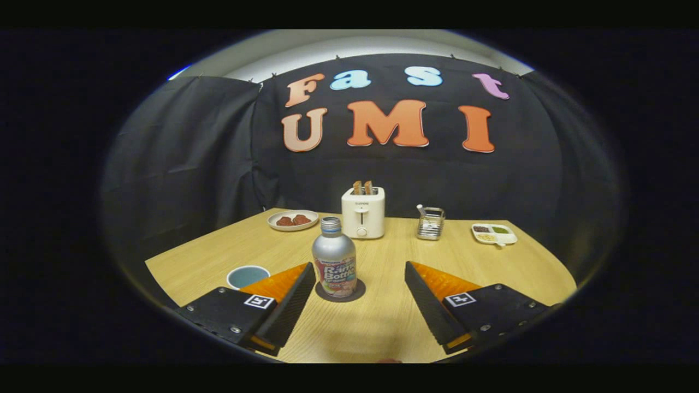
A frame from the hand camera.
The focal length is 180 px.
Give me the range from the camera to pixel (414, 125). [metres] Reply in plain English. Answer: 0.69 metres or so.
Determine whether pixel (274, 269) or pixel (371, 157) is closer to the camera. Reply in plain English. Answer: Closer: pixel (274, 269)
From this vantage point, how far off is pixel (424, 252) in metres? Reply in plain English. Answer: About 0.44 metres from the camera.
From where the camera sits, does pixel (403, 214) lie nearer than pixel (448, 175)? Answer: nope
For this image, determine the depth of pixel (461, 130). [metres] Reply in plain English. Answer: Looks like 0.63 metres.
